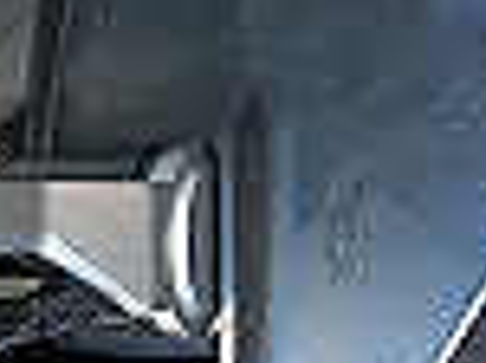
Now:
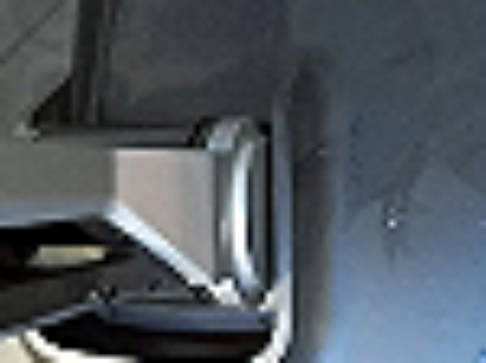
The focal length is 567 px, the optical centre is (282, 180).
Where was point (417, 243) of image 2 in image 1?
[360, 268]
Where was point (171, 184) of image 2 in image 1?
[106, 218]
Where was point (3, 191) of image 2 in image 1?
out of view
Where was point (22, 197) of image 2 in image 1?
out of view
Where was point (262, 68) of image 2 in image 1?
[214, 95]
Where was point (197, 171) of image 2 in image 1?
[134, 204]
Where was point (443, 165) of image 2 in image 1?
[385, 193]
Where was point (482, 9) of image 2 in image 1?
[423, 42]
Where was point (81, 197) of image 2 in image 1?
[9, 236]
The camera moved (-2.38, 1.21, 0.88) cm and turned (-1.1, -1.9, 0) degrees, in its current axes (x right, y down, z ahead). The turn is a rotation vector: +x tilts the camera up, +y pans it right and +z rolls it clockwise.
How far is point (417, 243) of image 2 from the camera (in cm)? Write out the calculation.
Same point in image 1: (360, 268)
Lens distortion: small
With the camera's turn undone = (360, 268) rotated by (1.1, 1.9, 0) degrees = (379, 257)
Disparity in x = 379 - 417 = -38 px
Pixels from centre = 379 - 282 = 97 px
Depth = (focal length * move right - pixels from centre * move ahead) / disparity = (567 * (-2.38) - 97 * 0.88) / (-38) = (-1349.46 - 85.36) / (-38) = -1434.82 / (-38) = 37.8 cm
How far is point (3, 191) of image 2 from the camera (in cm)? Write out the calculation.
Same point in image 1: out of view, so can't triangulate
Depth: about 19.5 cm
